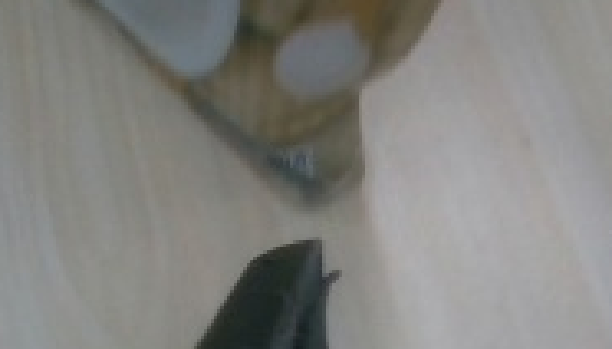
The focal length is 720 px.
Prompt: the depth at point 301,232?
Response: 211 millimeters

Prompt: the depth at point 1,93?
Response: 238 millimeters

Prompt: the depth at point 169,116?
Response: 231 millimeters

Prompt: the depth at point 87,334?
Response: 203 millimeters

